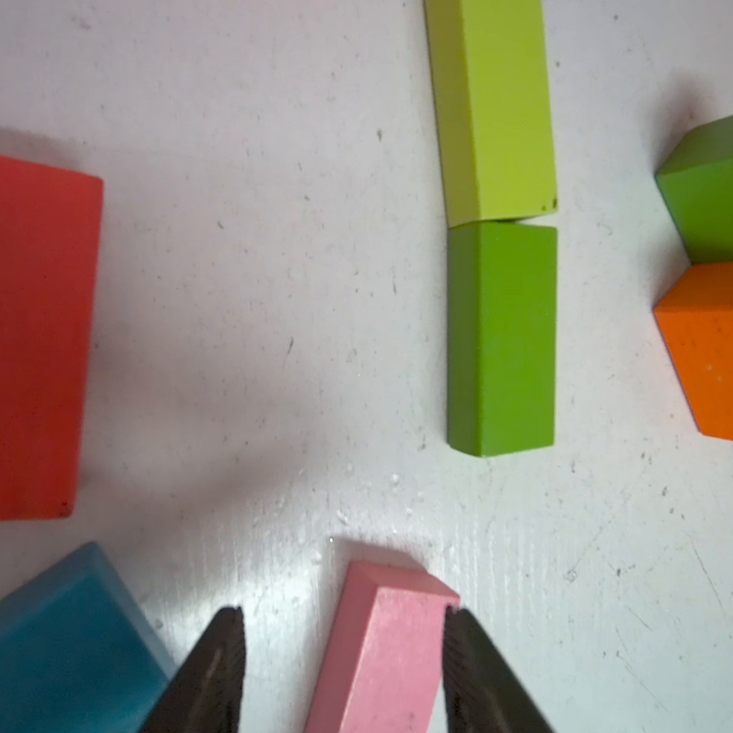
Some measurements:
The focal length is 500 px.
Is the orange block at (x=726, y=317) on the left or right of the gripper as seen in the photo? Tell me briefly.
The answer is right.
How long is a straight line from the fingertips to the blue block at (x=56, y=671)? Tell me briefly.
That's about 0.055 meters.
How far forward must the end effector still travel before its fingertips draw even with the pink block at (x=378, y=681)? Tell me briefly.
Roughly 0.015 meters ahead of the tips.
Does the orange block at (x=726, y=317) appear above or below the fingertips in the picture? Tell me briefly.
In the picture, the orange block at (x=726, y=317) is above the fingertips.
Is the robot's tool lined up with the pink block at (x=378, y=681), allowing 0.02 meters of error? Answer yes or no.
no
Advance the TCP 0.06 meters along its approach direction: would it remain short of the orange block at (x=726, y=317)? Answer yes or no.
yes
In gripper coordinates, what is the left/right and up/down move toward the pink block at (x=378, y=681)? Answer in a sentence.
It's 0.010 meters to the right and 0.037 meters down in the gripper's frame.
